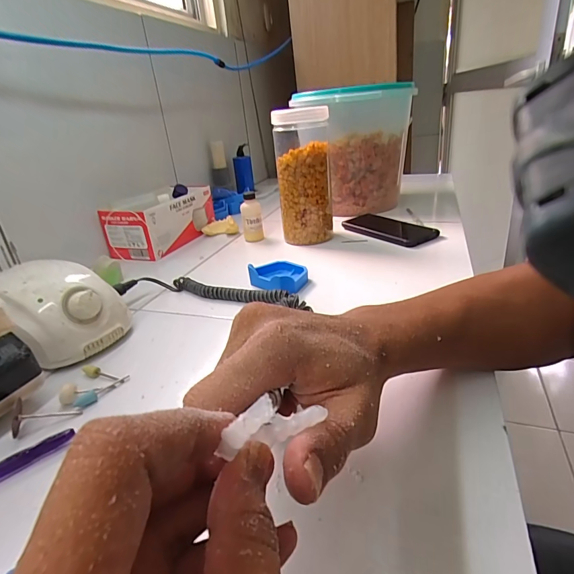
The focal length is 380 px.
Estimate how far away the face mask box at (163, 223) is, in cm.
71.6
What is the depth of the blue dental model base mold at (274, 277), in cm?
50.7
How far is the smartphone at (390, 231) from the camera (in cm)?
66.6
